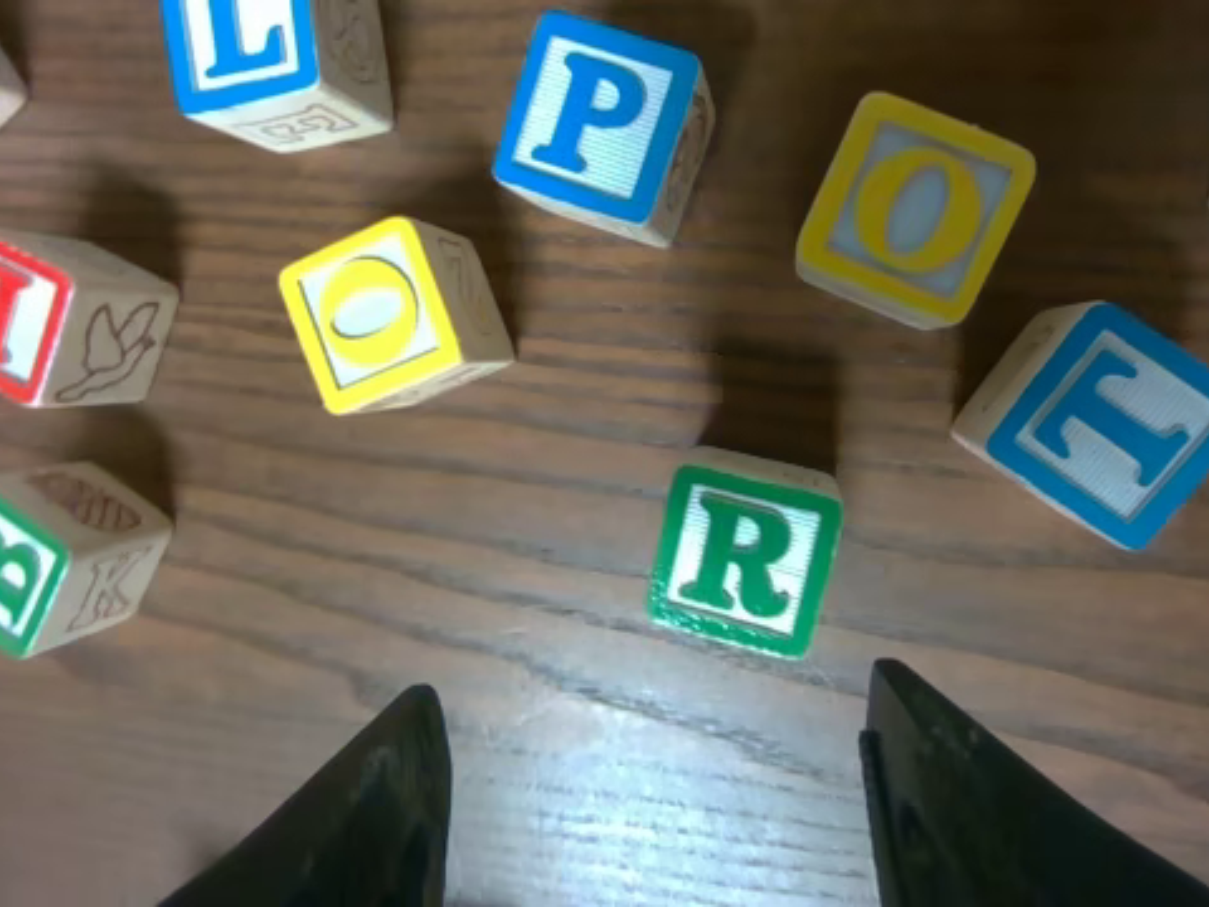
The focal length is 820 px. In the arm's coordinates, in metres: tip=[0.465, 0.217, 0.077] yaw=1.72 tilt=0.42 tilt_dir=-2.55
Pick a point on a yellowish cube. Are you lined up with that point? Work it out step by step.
Yellowish cube: at (930, 180)
Spot straight below the gripper: (689, 633)
Gap right in the image ≈ 0.039 m
Gap up in the image ≈ 0.076 m
Image right, in the arm's axes = (cos(yaw), sin(yaw)) = (cos(1.72), sin(1.72)) = (-0.149, 0.989)
Image up, in the arm's axes = (-sin(yaw), cos(yaw)) = (-0.989, -0.149)
Move = gap right × image right + gap up × image up = 0.039 × (-0.149, 0.989) + 0.076 × (-0.989, -0.149) = (-0.081, 0.027) m
Goal = tip + move = (0.465, 0.217) + (-0.081, 0.027) = (0.384, 0.244) m
Length of the move = √((-0.081)² + 0.027²) = 0.085 m
Lined up (within 0.02 m)? 0.085 ≥ 0.02, so no
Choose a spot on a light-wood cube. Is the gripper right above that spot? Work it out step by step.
Light-wood cube: at (386, 293)
Spot straight below the gripper: (689, 633)
Gap right in the image ≈ -0.056 m
Gap up in the image ≈ 0.060 m
Image right, in the arm's axes = (cos(yaw), sin(yaw)) = (cos(1.72), sin(1.72)) = (-0.149, 0.989)
Image up, in the arm's axes = (-sin(yaw), cos(yaw)) = (-0.989, -0.149)
Move = gap right × image right + gap up × image up = -0.056 × (-0.149, 0.989) + 0.060 × (-0.989, -0.149) = (-0.051, -0.064) m
Goal = tip + move = (0.465, 0.217) + (-0.051, -0.064) = (0.414, 0.153) m
Length of the move = √((-0.051)² + (-0.064)²) = 0.082 m
Lined up (within 0.02 m)? 0.082 ≥ 0.02, so no
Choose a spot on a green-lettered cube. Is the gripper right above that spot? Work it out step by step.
Green-lettered cube: at (751, 507)
Spot straight below the gripper: (689, 633)
Gap right in the image ≈ 0.010 m
Gap up in the image ≈ 0.023 m
Image right, in the arm's axes = (cos(yaw), sin(yaw)) = (cos(1.72), sin(1.72)) = (-0.149, 0.989)
Image up, in the arm's axes = (-sin(yaw), cos(yaw)) = (-0.989, -0.149)
Move = gap right × image right + gap up × image up = 0.010 × (-0.149, 0.989) + 0.023 × (-0.989, -0.149) = (-0.024, 0.006) m
Goal = tip + move = (0.465, 0.217) + (-0.024, 0.006) = (0.441, 0.223) m
Length of the move = √((-0.024)² + 0.006²) = 0.025 m
Lined up (within 0.02 m)? 0.025 ≥ 0.02, so no
